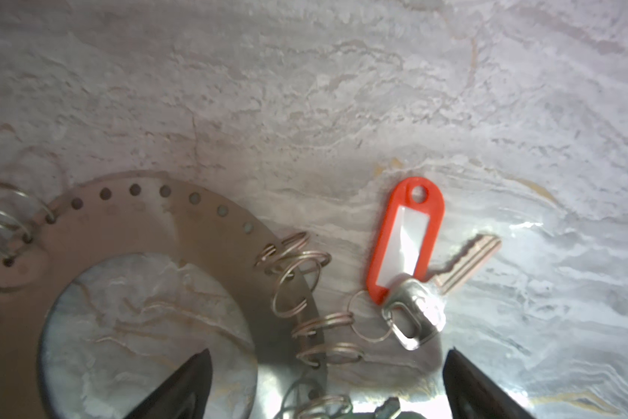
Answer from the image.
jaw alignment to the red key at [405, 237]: right by 3.2cm, then up by 3.8cm
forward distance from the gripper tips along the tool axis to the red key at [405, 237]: 2.4cm
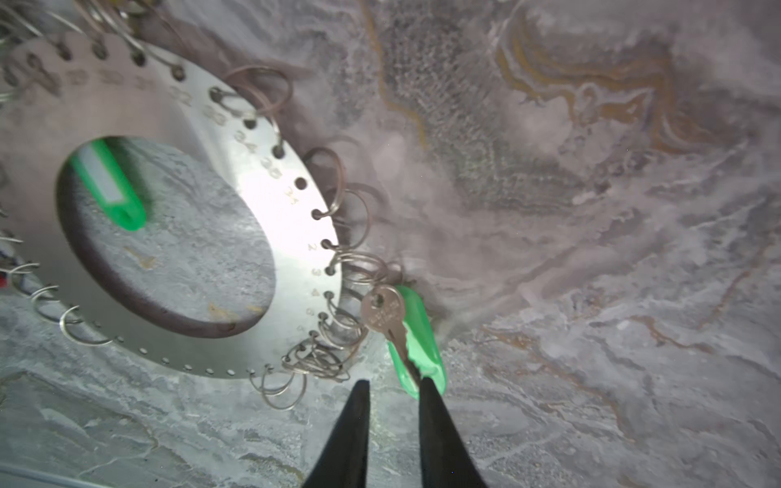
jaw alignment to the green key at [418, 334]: right by 1.1cm, then up by 0.7cm
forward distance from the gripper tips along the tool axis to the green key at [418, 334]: 1.9cm
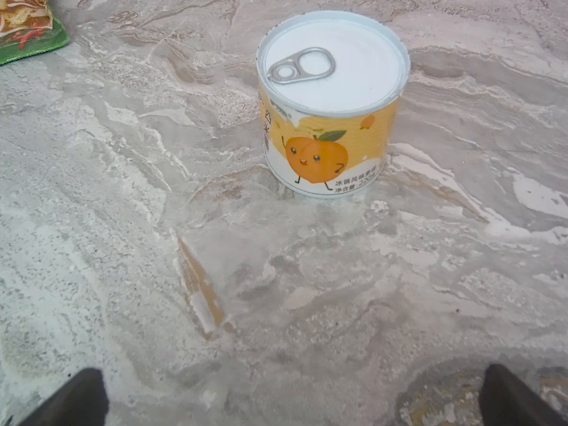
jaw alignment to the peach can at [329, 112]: right by 2.0cm, then up by 3.2cm
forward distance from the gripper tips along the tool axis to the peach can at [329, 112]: 9.9cm
